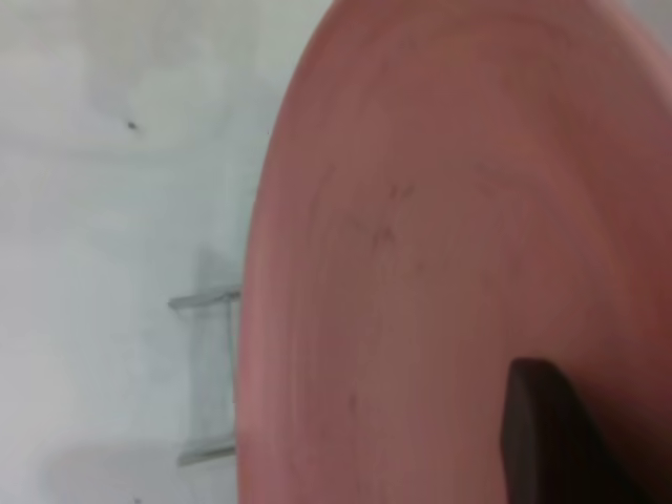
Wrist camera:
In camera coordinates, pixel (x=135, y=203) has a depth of 38 centimeters.
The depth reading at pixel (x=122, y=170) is 38 centimeters.
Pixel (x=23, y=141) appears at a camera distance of 36 centimeters.
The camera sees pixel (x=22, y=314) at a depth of 34 centimeters.
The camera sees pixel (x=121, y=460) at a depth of 34 centimeters.
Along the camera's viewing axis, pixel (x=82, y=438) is 34 centimeters out.
